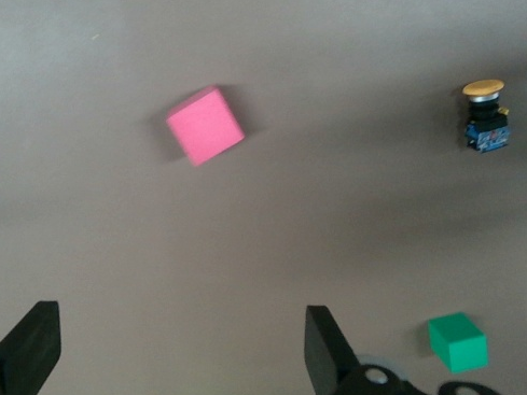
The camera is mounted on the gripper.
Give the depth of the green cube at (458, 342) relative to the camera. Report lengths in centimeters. 53.6
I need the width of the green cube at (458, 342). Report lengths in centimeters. 6.8
